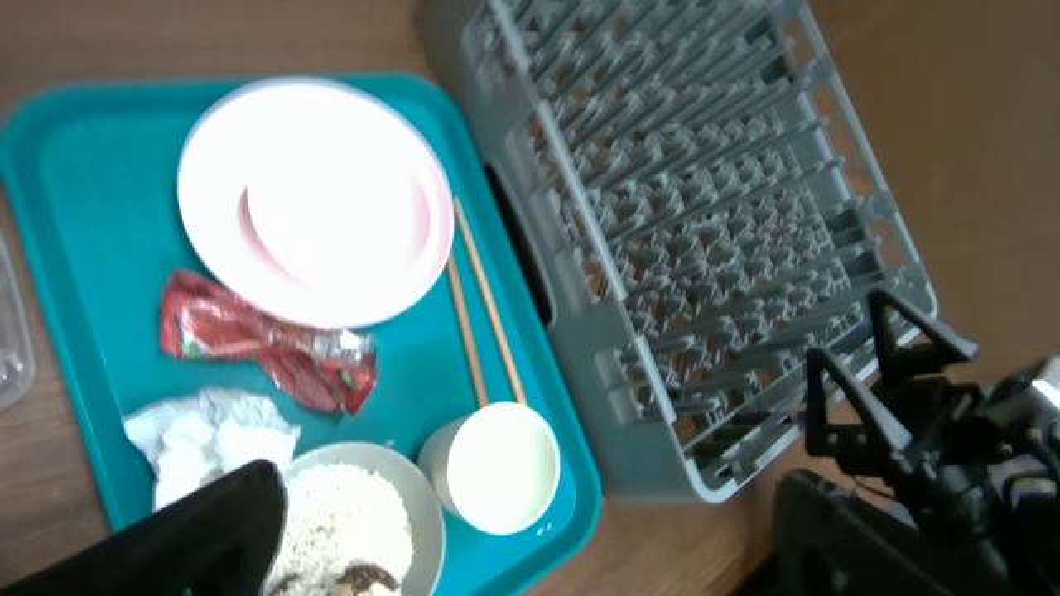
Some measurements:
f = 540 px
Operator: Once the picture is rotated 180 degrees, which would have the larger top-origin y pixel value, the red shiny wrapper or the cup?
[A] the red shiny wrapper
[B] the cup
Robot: [A] the red shiny wrapper
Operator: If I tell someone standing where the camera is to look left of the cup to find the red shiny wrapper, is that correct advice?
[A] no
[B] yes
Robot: [B] yes
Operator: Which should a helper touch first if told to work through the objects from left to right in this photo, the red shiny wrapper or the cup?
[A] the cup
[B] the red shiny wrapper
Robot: [B] the red shiny wrapper
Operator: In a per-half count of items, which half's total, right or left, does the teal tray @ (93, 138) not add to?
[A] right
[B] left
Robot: [A] right
